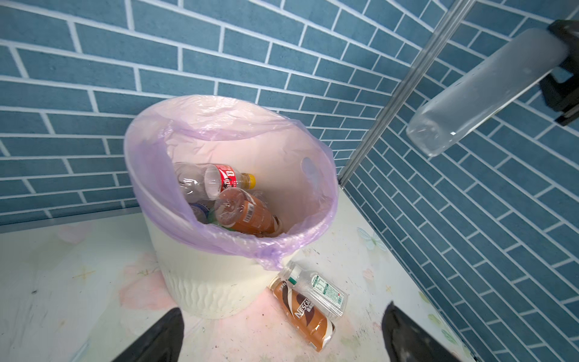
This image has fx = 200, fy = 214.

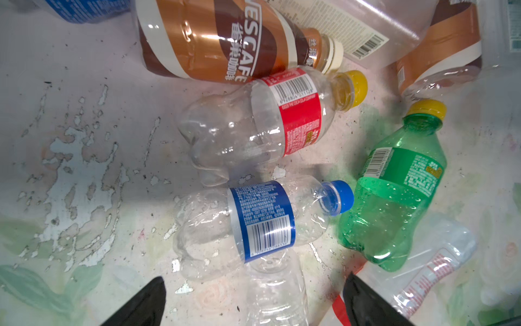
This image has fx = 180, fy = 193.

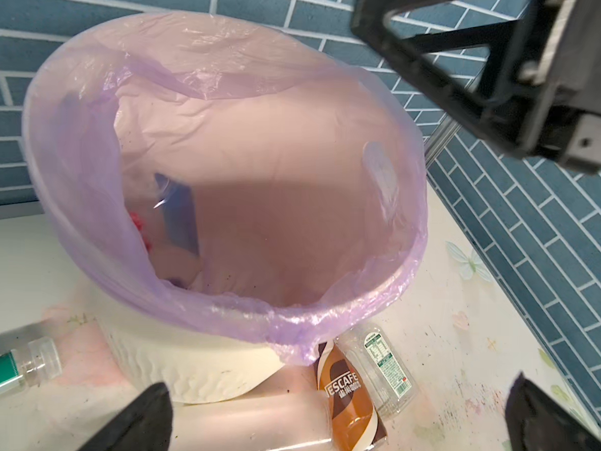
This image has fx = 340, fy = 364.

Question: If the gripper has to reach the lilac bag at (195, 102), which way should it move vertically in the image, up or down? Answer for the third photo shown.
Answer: up

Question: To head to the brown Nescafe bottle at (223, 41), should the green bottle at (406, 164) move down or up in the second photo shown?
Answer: up

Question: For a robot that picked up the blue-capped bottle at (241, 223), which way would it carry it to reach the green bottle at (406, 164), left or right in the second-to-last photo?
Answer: right

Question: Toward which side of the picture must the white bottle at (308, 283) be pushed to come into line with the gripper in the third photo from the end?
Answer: left

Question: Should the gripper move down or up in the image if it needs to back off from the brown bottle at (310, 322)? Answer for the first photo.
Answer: up

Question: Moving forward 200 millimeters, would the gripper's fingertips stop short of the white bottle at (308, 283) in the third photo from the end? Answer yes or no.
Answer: yes

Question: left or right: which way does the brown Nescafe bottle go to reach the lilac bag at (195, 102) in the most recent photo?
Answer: left

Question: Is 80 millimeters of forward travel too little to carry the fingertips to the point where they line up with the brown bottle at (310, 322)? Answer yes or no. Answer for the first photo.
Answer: yes

